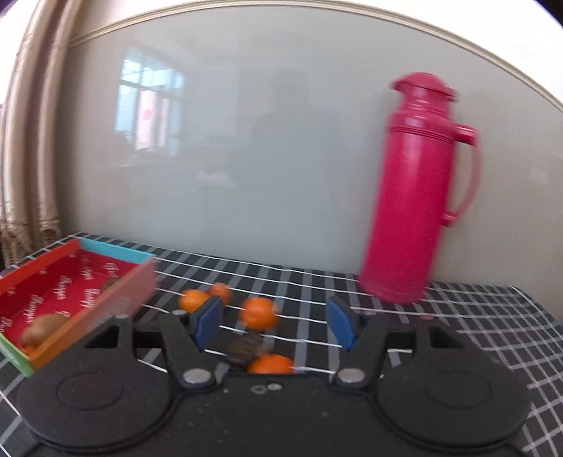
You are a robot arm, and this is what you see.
Which one is more in the foreground, point <343, 238> or point <94, 273>?
A) point <94, 273> B) point <343, 238>
-> A)
Compared with point <446, 192>, is point <336, 59> farther from the camera?
A) Yes B) No
-> A)
How far into the scene is point <322, 51>, counting from the camera?
A) 0.20 m B) 0.40 m
-> B)
How much deeper does point <363, 301> sit in the image than point <274, 352>?
A) 0.12 m B) 0.23 m C) 0.07 m
-> A)
what's the real distance point <446, 192> to point <343, 238>
A) 0.75 m B) 0.22 m C) 0.41 m
-> B)
